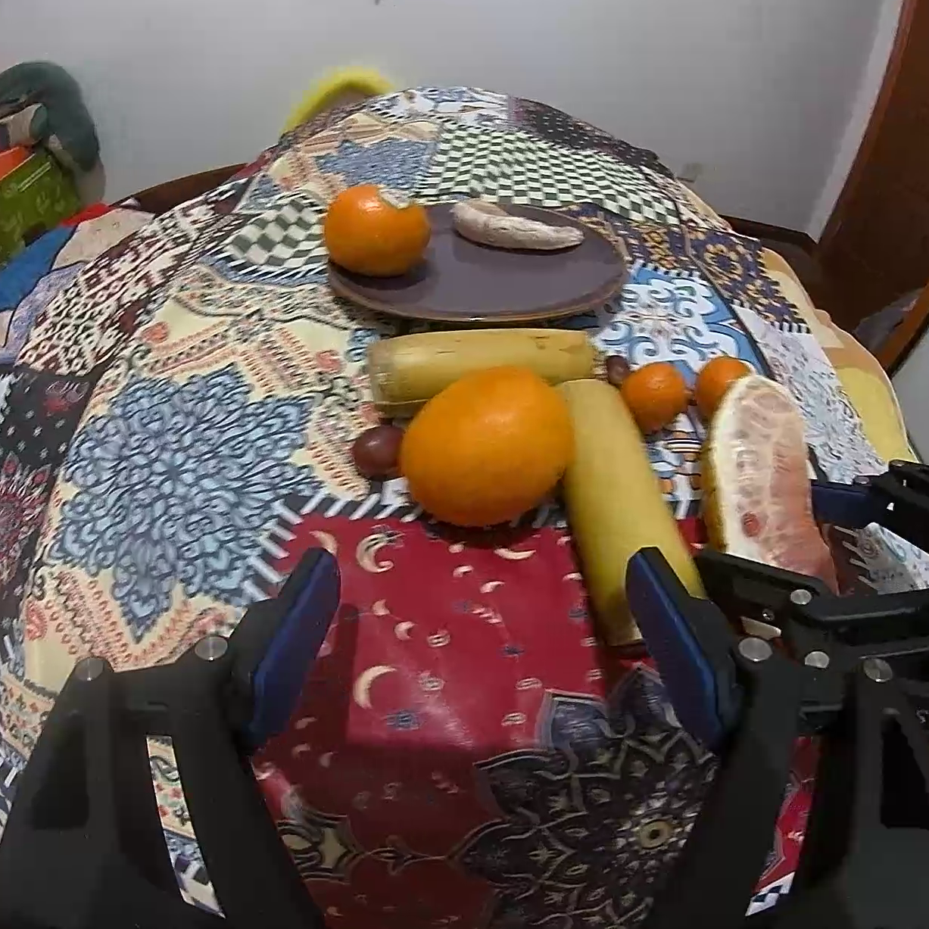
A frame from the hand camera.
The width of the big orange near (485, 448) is 6.1 centimetres.
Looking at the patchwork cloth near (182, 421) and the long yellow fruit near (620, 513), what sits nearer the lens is the long yellow fruit.
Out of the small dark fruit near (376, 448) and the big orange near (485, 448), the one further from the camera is the small dark fruit.
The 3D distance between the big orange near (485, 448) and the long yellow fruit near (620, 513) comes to 5.1 centimetres.
